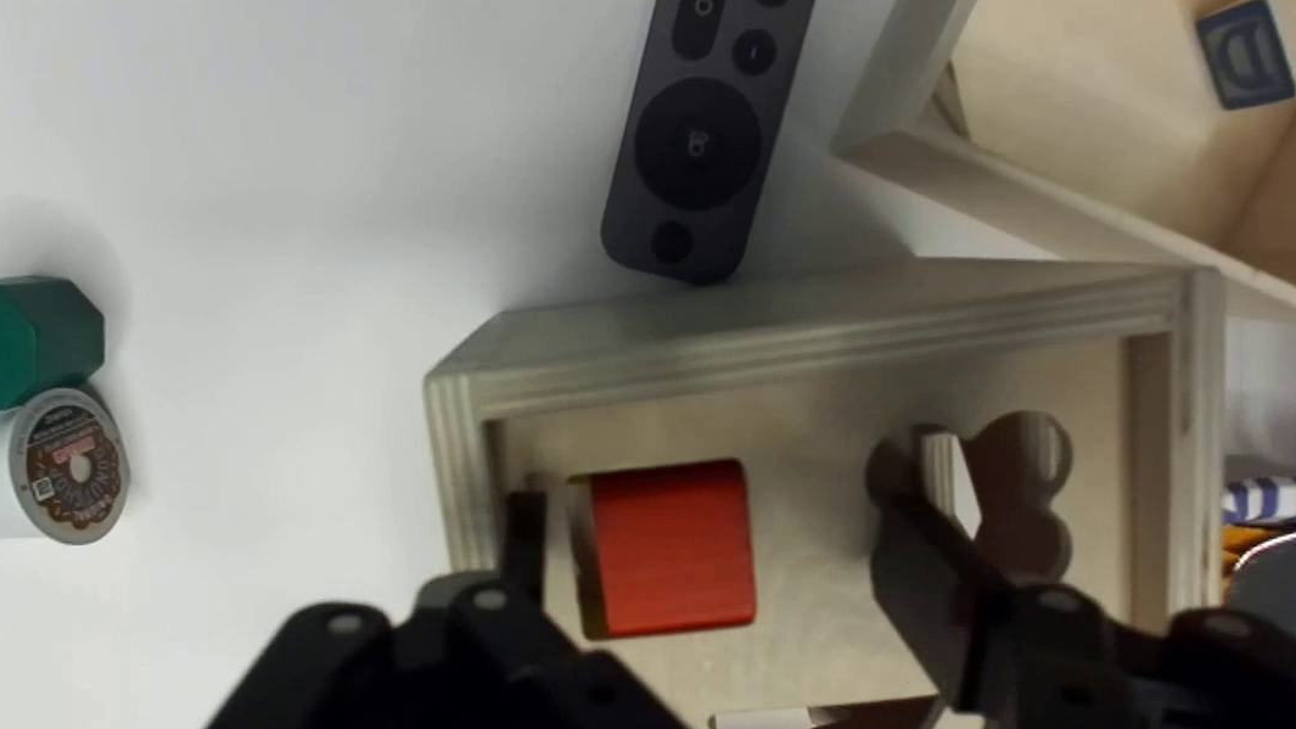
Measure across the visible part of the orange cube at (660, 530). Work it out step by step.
True size ≈ 3.2 cm
Edges: (654, 468), (671, 632)
Size in the image = √((671 - 654)² + (632 - 468)²) = 165 px
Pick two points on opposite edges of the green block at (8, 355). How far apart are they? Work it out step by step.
True size ≈ 3.8 cm
Edges: (3, 278), (12, 408)
Size in the image = √((12 - 3)² + (408 - 278)²) = 130 px
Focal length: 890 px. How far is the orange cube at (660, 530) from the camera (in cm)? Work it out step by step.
Depth = focal length · true size / size in the image = 890 · 3.2 / 165 = 17.3 cm
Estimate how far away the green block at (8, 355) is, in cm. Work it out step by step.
Depth = focal length · true size / size in the image = 890 · 3.8 / 130 = 26.0 cm
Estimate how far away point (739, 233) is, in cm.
28.2
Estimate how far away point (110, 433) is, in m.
0.300
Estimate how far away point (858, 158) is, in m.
0.271
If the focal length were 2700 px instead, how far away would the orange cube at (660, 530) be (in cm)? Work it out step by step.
Depth = focal length · true size / size in the image = 2700 · 3.2 / 165 = 52.4 cm
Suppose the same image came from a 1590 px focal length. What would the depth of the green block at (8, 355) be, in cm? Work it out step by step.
Depth = focal length · true size / size in the image = 1590 · 3.8 / 130 = 46.5 cm
